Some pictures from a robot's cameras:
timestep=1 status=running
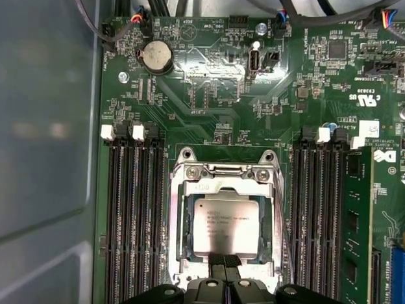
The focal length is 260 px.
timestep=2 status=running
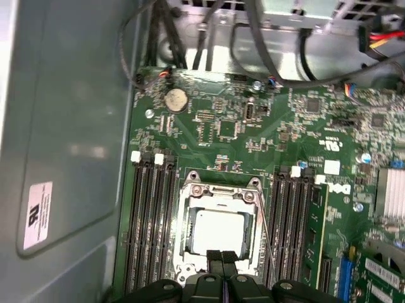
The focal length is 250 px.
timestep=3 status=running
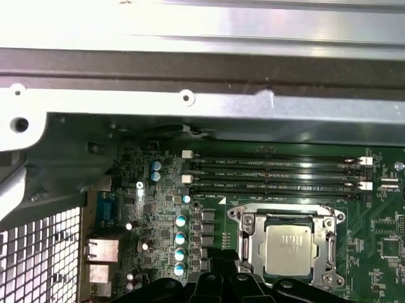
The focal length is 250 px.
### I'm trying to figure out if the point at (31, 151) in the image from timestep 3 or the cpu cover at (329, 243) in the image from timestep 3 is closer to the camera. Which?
The point at (31, 151) in the image from timestep 3.

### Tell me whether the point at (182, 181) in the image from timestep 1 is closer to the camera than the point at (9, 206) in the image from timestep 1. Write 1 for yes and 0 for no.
0

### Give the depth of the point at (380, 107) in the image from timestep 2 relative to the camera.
About 0.221 metres.

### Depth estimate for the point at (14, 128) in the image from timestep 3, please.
About 0.075 metres.

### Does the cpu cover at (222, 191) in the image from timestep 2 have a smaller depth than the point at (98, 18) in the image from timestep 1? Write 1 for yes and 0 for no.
0

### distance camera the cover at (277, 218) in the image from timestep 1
About 0.170 metres.

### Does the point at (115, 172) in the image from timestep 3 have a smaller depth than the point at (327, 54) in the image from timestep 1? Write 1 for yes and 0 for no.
0

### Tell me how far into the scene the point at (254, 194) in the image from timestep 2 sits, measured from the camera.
About 0.219 metres.

